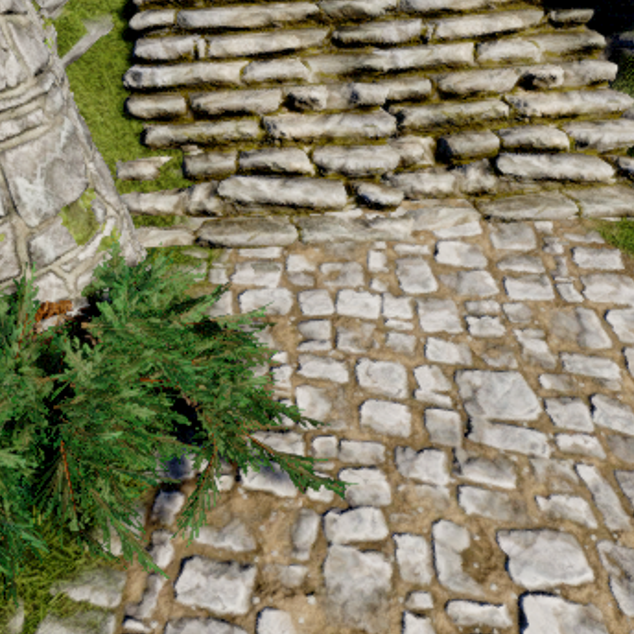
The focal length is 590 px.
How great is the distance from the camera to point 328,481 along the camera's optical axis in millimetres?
3390

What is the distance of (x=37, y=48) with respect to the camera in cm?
336

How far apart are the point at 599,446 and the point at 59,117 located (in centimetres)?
398

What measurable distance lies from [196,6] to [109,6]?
1.08 meters

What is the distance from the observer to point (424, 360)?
4.42m

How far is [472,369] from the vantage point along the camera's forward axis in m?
4.41

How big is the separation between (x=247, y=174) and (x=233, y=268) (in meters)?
0.99

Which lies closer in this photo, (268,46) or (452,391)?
(452,391)

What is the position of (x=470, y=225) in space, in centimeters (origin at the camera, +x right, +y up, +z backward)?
(132, 83, -535)

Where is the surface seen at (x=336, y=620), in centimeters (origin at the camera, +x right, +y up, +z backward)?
(6, -143, -309)

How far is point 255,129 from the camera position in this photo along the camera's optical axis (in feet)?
17.7

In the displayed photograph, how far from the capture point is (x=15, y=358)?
118 inches

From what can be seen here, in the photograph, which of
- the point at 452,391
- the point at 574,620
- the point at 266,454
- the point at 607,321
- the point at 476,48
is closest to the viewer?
the point at 574,620

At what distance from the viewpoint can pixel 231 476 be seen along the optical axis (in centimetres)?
359

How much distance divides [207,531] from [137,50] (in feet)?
15.3

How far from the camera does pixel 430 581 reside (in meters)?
3.29

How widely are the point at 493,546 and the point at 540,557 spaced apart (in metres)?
0.24

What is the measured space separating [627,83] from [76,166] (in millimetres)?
5358

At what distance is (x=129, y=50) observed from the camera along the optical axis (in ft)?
19.3

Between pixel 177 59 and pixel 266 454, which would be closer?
pixel 266 454

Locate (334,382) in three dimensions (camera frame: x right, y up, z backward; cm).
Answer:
(9, -42, -419)

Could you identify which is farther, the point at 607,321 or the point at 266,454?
the point at 607,321

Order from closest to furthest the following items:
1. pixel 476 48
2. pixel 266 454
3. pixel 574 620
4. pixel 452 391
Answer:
1. pixel 574 620
2. pixel 266 454
3. pixel 452 391
4. pixel 476 48
